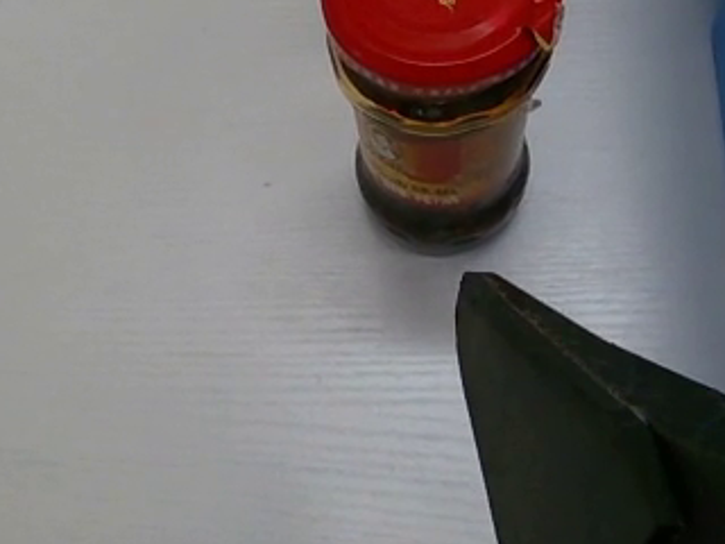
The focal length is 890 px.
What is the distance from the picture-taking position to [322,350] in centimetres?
35.1

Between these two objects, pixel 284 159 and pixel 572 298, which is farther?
pixel 284 159

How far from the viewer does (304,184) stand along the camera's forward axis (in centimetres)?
37.5

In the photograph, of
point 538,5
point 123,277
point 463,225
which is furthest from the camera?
point 123,277

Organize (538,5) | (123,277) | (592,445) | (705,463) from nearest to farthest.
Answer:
(705,463), (592,445), (538,5), (123,277)

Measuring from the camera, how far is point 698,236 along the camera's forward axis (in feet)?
1.165

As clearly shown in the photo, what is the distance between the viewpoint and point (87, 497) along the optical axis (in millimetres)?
338

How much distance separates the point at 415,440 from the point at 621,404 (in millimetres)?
249

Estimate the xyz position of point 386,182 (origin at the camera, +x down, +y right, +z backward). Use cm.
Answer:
(-3.2, 0.8, -31.9)

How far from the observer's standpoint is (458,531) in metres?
0.326

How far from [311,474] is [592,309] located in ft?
0.398

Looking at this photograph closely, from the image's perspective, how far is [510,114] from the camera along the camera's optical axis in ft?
0.867

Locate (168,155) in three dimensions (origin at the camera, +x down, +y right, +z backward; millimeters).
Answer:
(-52, -86, -385)

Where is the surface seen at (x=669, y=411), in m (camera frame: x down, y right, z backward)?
(0.013, 0.029, -0.092)

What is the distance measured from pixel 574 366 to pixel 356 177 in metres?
0.276

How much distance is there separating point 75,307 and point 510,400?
0.277 m

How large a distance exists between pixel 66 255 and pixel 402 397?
15.4 centimetres

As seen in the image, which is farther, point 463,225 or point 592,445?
point 463,225

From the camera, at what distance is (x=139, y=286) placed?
1.198 feet

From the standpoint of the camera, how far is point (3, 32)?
0.415 m

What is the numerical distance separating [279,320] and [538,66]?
15.5cm

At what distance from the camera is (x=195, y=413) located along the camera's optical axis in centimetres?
34.6
